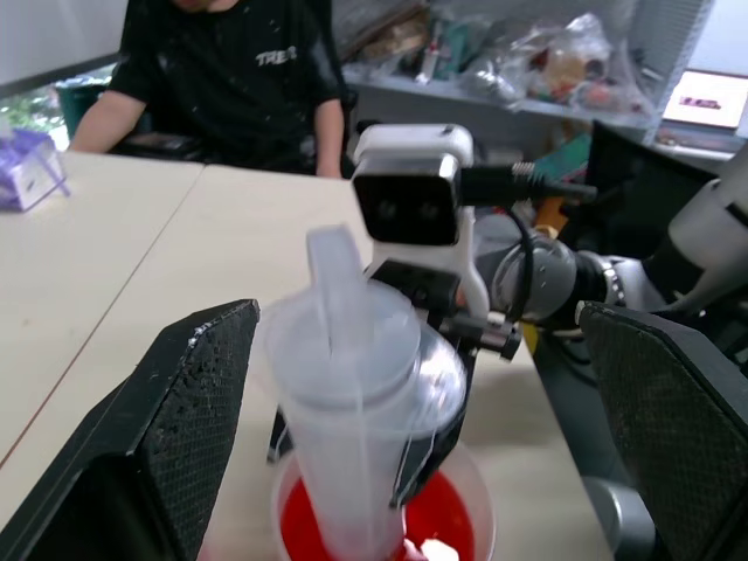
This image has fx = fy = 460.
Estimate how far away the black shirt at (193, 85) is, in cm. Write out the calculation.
Real size ~ 49.6 cm
Edge pixels: (111, 85), (339, 85)
Size in pixels = 339 - 111 = 228 px
Depth = focal length * real size / size in pixels = 460 * 49.6 / 228 = 100.1 cm
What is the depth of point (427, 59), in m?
1.429
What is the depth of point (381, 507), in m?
0.167
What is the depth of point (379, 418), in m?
0.130
